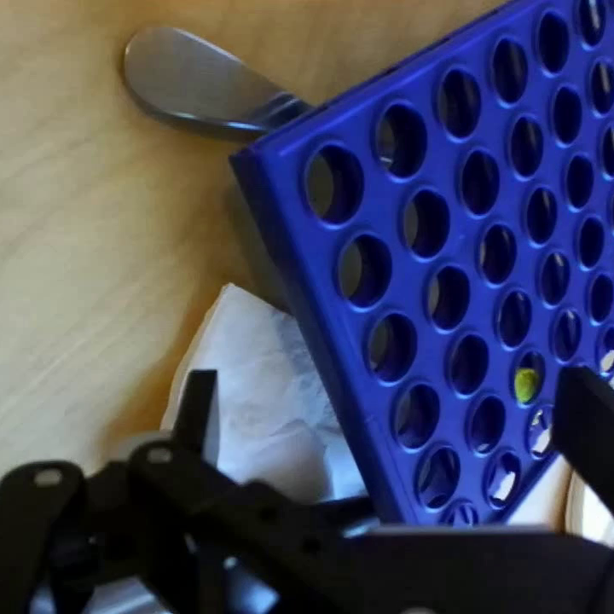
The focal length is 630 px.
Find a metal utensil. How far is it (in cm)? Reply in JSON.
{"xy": [200, 82], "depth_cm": 19.6}
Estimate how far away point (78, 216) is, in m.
0.185
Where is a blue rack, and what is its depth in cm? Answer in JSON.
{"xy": [480, 294], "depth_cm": 25.3}
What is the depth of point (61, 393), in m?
0.197
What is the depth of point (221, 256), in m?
0.220
